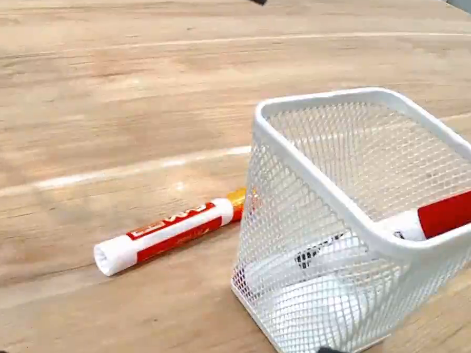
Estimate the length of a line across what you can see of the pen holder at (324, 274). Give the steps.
Real span ≈ 13.3 cm
Edges: (238, 297), (434, 118)
Apparent span = √((434 − 238)² + (297 − 118)²) = 265 px
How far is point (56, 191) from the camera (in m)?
0.332
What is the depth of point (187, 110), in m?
0.435
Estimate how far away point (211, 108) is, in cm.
44.3
